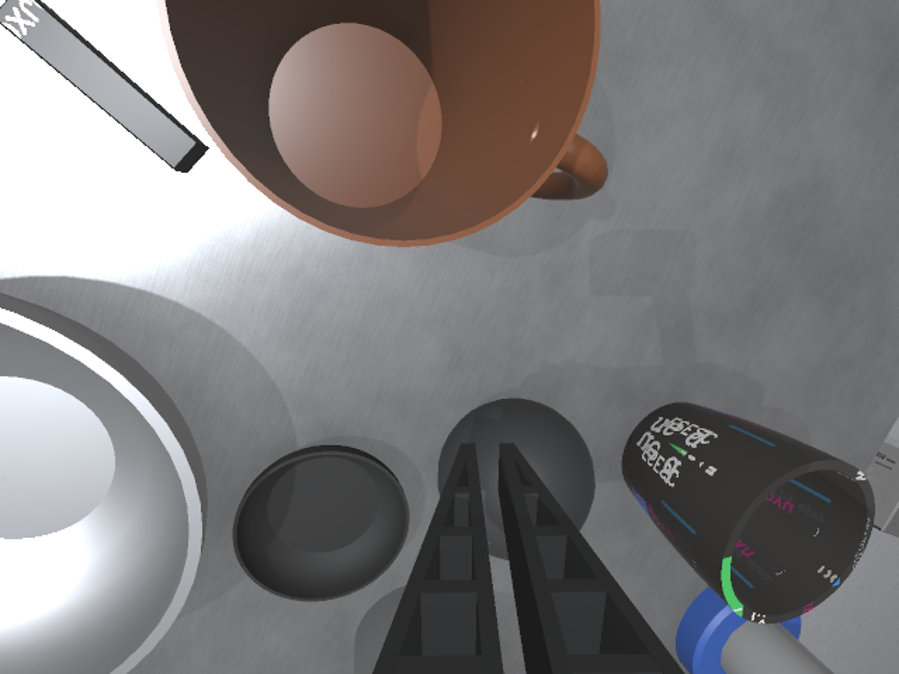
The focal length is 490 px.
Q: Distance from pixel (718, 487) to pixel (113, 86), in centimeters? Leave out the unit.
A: 28.7
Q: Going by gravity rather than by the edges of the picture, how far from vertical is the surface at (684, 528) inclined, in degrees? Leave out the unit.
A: 3
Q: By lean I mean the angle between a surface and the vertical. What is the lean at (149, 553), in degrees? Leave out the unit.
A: 45
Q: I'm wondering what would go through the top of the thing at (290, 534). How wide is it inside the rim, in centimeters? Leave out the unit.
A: 7.7
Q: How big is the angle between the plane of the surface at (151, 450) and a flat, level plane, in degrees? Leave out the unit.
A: 35
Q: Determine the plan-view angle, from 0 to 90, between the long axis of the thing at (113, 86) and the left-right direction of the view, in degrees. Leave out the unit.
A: 44
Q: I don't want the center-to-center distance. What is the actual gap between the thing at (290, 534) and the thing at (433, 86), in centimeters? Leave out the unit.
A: 10.5
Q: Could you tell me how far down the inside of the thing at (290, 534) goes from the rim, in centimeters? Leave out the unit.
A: 1.9
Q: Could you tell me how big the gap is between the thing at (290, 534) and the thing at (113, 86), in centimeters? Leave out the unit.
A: 12.5
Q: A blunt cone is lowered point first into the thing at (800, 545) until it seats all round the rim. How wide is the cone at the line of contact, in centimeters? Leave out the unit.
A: 7.5
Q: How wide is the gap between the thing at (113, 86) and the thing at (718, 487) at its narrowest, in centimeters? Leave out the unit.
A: 25.5
